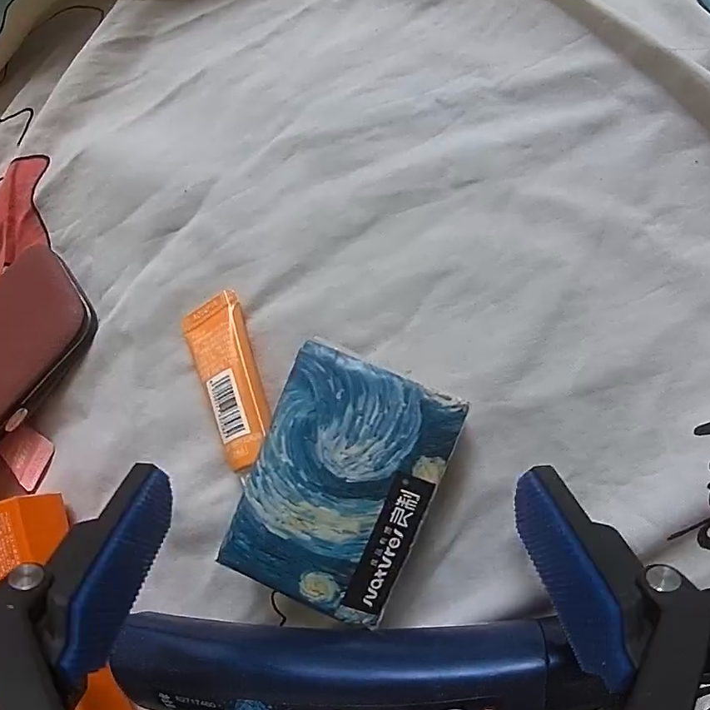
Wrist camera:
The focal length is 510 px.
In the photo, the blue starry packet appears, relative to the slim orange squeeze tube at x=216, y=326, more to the right.
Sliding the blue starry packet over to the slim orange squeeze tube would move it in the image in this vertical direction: up.
